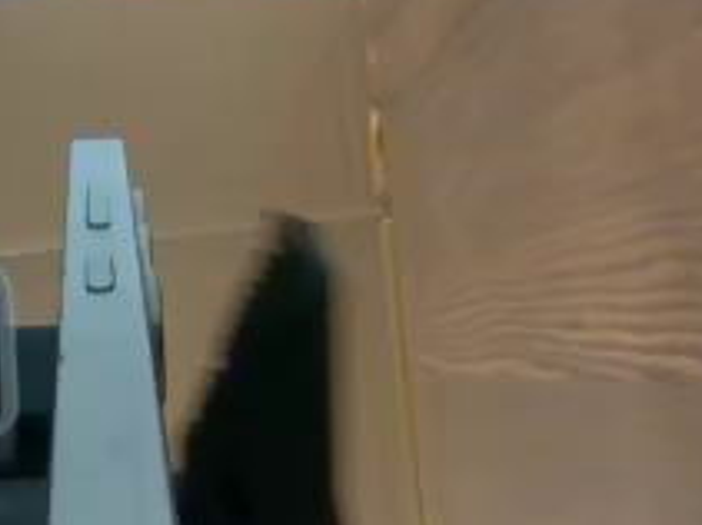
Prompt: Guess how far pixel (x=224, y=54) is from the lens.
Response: Roughly 90.0 cm from the viewpoint.

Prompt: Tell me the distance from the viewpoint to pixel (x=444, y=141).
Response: It's 78.0 cm away.

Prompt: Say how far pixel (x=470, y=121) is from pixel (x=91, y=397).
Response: Just about 64.1 cm.

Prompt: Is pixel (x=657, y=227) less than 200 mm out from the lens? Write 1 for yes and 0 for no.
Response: 0

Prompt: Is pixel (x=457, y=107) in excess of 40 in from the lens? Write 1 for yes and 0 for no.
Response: 0

